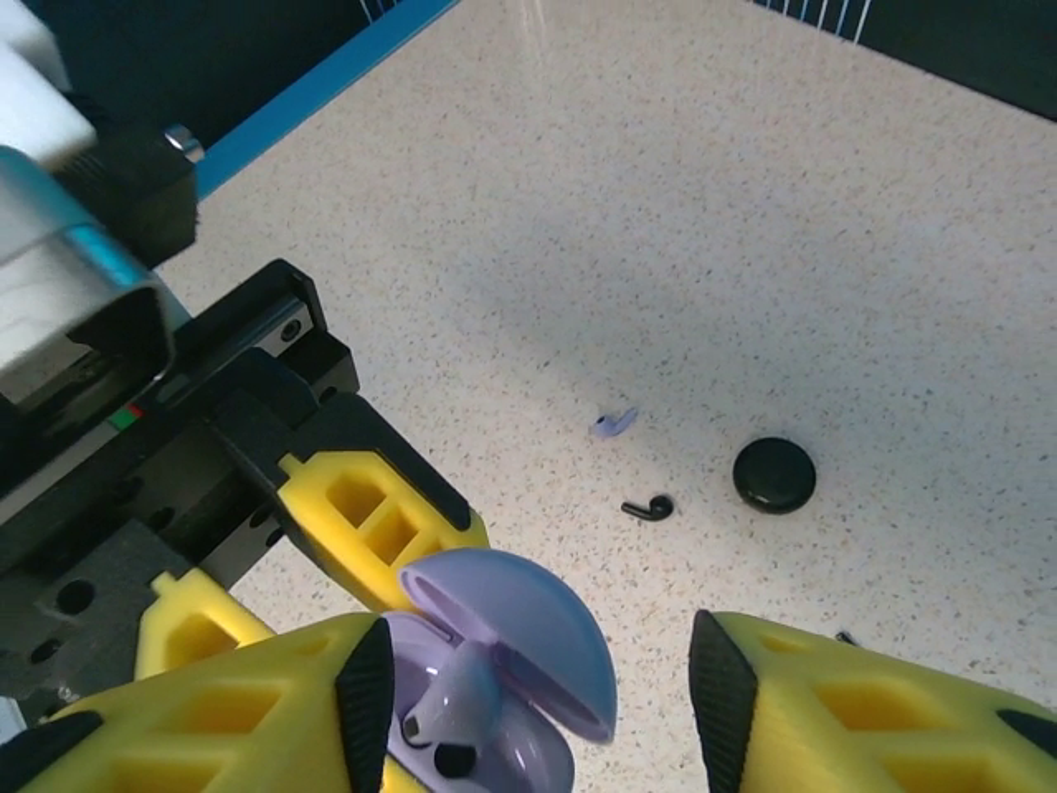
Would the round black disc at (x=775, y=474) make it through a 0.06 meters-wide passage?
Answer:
Yes
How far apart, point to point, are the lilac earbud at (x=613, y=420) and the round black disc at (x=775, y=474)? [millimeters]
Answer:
Roughly 113 millimeters.
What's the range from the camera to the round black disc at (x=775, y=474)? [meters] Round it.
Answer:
Depth: 0.39 meters.
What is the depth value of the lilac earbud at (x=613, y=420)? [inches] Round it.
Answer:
It's about 18 inches away.
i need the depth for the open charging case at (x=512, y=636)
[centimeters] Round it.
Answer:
The depth is 11 centimeters.
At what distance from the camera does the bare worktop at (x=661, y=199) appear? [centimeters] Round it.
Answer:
Depth: 53 centimeters.
